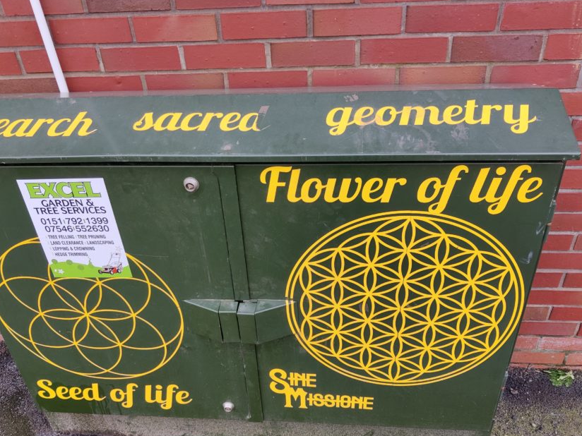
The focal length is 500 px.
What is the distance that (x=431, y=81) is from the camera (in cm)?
174

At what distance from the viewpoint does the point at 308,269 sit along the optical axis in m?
1.59

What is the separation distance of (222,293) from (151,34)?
916mm

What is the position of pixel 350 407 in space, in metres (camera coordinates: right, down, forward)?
(0.23, 0.74, 1.90)

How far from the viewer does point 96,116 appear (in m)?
1.57

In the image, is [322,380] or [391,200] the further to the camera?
[322,380]

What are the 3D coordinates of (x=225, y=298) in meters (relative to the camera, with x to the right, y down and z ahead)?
(-0.22, 0.28, 1.69)

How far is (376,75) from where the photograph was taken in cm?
173

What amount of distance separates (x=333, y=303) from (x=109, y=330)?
0.84 metres

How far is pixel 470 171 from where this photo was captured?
140 cm

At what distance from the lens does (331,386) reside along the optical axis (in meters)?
1.86

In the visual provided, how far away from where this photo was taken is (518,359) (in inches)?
94.6

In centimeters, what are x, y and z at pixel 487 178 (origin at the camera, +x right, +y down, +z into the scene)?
(55, -11, 141)

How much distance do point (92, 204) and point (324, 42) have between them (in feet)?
3.03

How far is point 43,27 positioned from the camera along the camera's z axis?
1.69m

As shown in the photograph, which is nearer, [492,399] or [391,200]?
[391,200]

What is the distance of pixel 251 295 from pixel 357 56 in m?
0.89

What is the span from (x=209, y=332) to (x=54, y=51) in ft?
3.69

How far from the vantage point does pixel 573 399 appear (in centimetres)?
226

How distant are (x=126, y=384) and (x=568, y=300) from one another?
193cm
